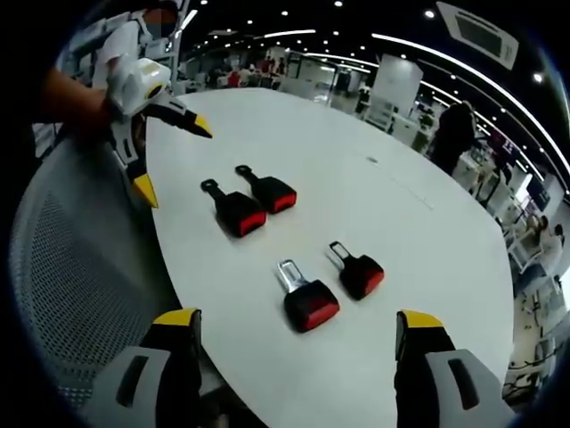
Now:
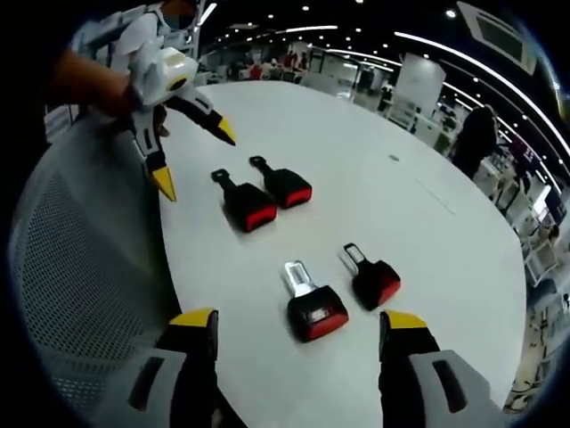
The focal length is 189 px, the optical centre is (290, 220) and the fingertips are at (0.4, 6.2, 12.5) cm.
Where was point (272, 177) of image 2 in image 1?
[259, 185]
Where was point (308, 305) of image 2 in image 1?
[303, 299]
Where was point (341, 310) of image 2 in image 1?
[333, 302]
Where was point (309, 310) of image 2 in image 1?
[304, 304]
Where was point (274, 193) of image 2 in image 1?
[261, 199]
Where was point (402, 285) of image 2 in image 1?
[385, 276]
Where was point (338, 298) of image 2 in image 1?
[330, 291]
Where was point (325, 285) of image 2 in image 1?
[316, 280]
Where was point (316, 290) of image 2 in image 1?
[308, 285]
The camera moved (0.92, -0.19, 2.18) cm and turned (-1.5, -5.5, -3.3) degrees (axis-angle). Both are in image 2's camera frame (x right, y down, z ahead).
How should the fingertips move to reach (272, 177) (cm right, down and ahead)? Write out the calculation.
Same point in image 1: (259, 185)
Lens distortion: small
With the camera's turn undone = (259, 185) rotated by (1.5, 5.5, 3.3) degrees = (279, 179)
Disparity in x = 279 - 272 = 7 px, too small to triangulate
Depth ≈ 29.5 cm
Right of the camera = (x - centre x) * depth / focal length = (272 - 290) * 29.5 / 189 = -2.8 cm
Down from the camera = (y - centre y) * depth / focal length = (177 - 220) * 29.5 / 189 = -6.7 cm
From the fingertips = (right, down, depth) - fingertips = (-2.8, -6.7, 29.5) - (0.4, 6.2, 12.5) = (-3.2, -12.9, 17.0) cm
Between the fingers? no
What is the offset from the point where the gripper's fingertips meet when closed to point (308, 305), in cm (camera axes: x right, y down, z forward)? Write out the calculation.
Same point in image 1: (303, 299)
Lens distortion: too large to triangulate
Depth ≈ 17.2 cm
Right of the camera ≈ 1.7 cm
Down from the camera ≈ 8.4 cm
From the fingertips = (right, down, depth) - fingertips = (1.7, 8.4, 17.2) - (0.4, 6.2, 12.5) = (1.3, 2.2, 4.7) cm
Between the fingers? no
